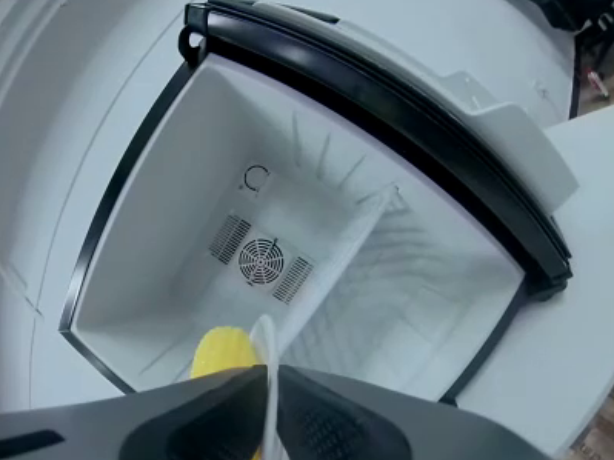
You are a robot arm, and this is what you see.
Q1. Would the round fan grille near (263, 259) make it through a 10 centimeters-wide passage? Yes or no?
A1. yes

